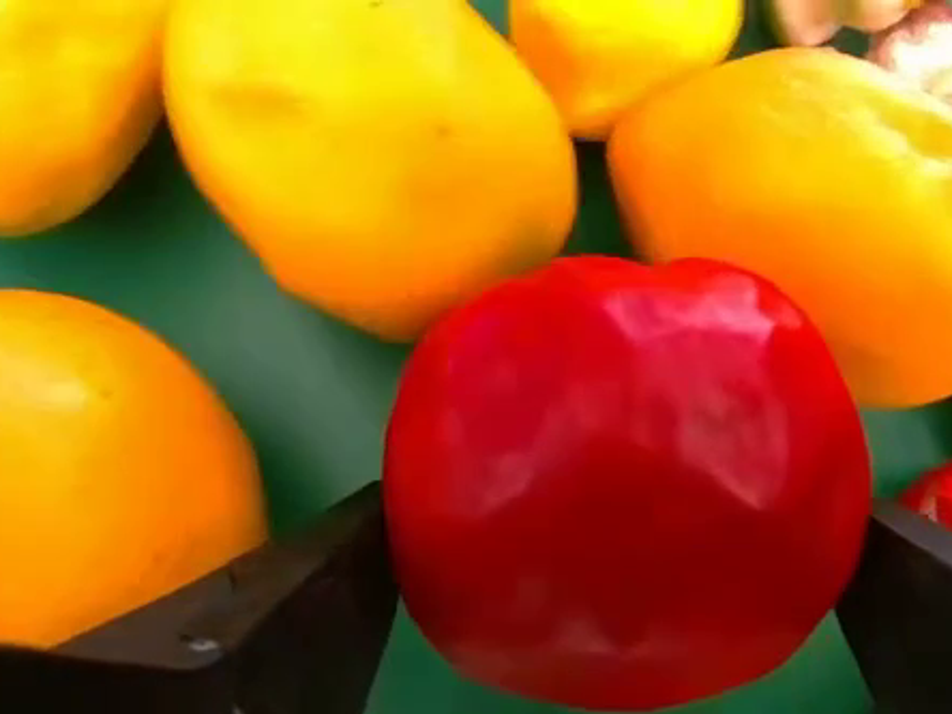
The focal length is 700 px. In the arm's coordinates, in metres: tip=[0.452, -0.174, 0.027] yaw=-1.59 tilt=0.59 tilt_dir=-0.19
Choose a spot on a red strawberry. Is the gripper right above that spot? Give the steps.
Red strawberry: at (627, 483)
Going straight down, the gripper lands at: (621, 514)
Error right in the picture ≈ -0.006 m
Error up in the picture ≈ 0.002 m
Picture right, in the arm's axes = (cos(yaw), sin(yaw)) = (cos(-1.59), sin(-1.59)) = (-0.019, -1.000)
Picture up, in the arm's axes = (-sin(yaw), cos(yaw)) = (1.000, -0.019)
Move = error right * picture right + error up * picture up = -0.006 * (-0.019, -1.000) + 0.002 * (1.000, -0.019) = (0.002, 0.006) m
Target = tip + move = (0.452, -0.174) + (0.002, 0.006) = (0.454, -0.168) m
Distance to move = sqrt(0.002^2 + 0.006^2) = 0.006 m
Lined up (within 0.02 m)? 0.006 < 0.02, so yes
